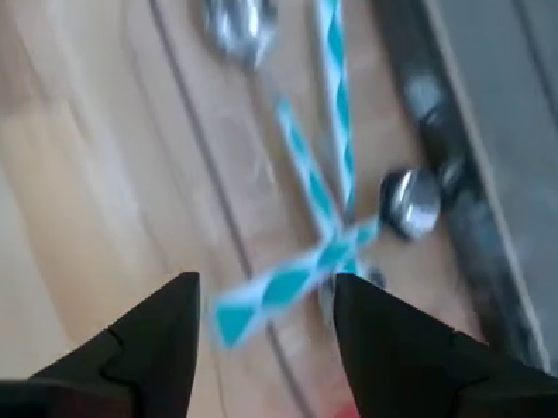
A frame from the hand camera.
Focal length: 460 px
In this image, the depth of pixel (340,64) is roughly 255 mm.
The direct distance between pixel (310,66) and pixel (453,397) works out to 223 mm.
The distance from pixel (188,72) to pixel (203,149) is 41 mm.
